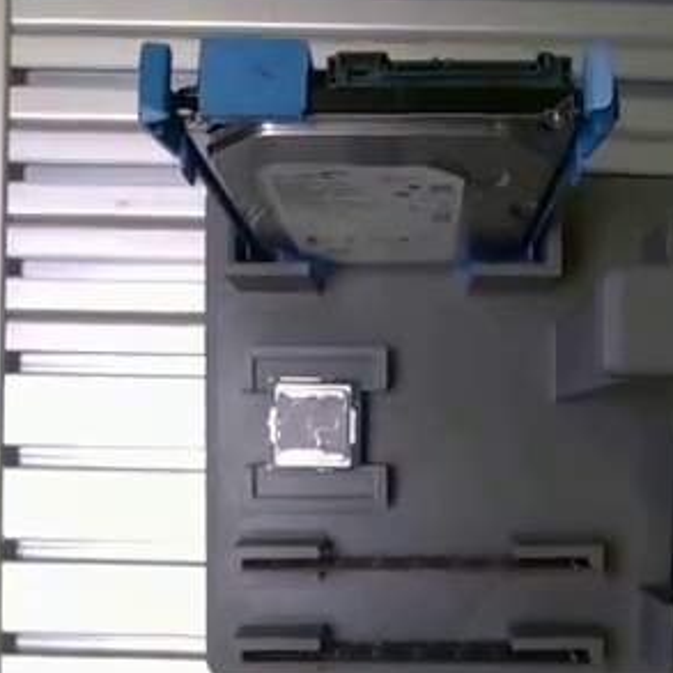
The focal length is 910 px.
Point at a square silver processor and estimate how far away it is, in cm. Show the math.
Position in the image: (313, 414)
Opposite edges: (313, 380), (313, 469)
Size in pixels = 469 − 380 = 89 px
Physical size ≈ 3.5 cm
Distance from the camera = focal length × physical size / size in pixels = 910 × 3.5 / 89 = 35.8 cm
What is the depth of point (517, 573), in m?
0.367
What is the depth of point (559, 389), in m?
0.360
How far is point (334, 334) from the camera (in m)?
0.369
